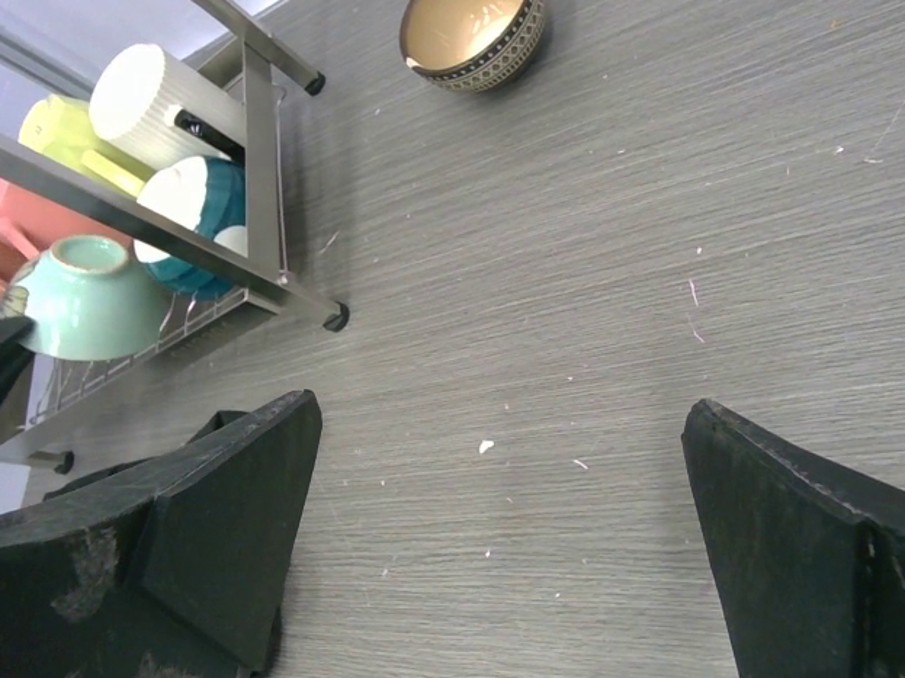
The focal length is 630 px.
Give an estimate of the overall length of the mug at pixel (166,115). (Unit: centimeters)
12.3 cm.
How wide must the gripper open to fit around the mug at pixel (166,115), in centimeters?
8.2 cm.
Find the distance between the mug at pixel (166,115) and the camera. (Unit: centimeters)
47.1 cm.
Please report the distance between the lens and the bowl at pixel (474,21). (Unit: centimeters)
42.0 cm.
